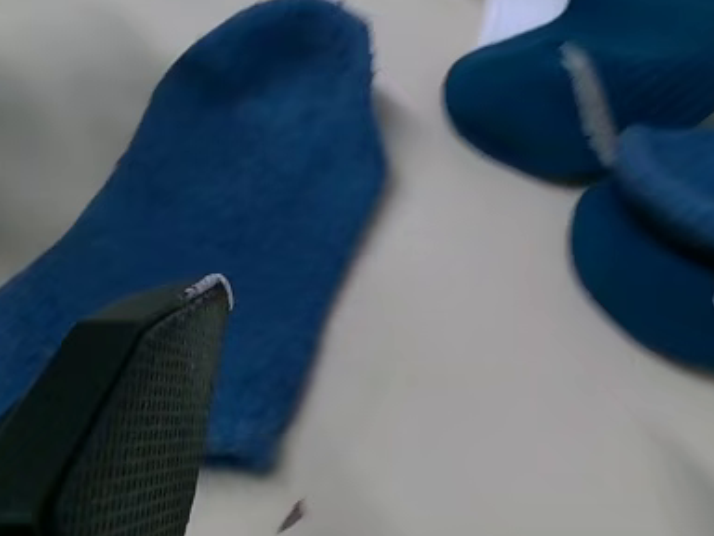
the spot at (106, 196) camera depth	20.8 cm
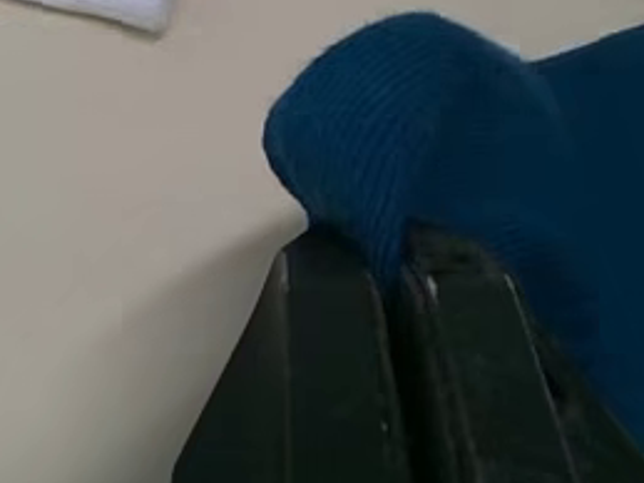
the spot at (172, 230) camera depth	15.5 cm
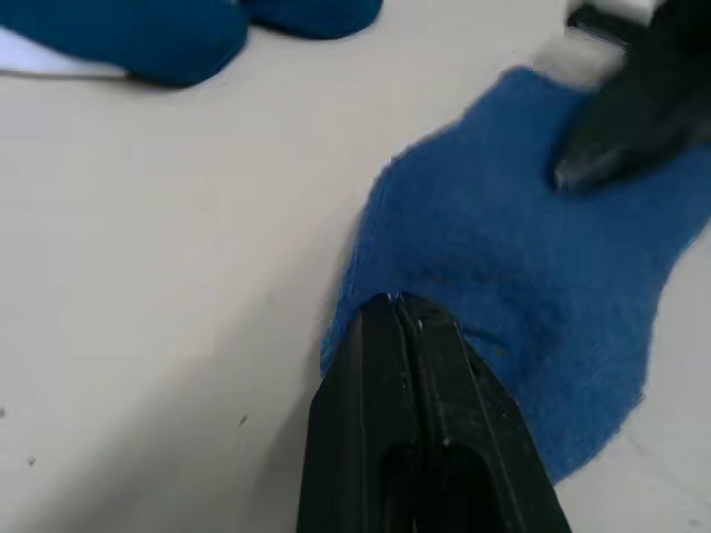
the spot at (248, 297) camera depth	10.3 cm
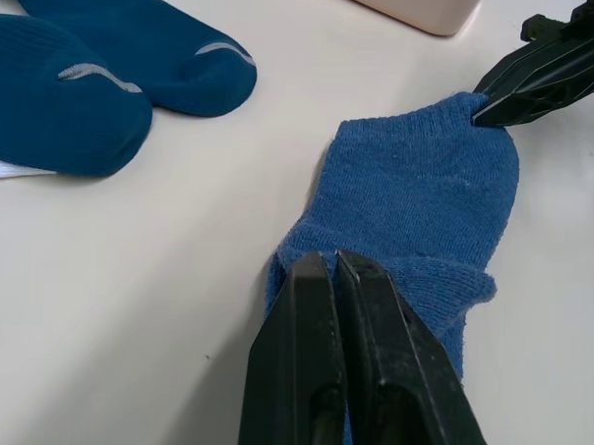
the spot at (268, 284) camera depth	14.3 cm
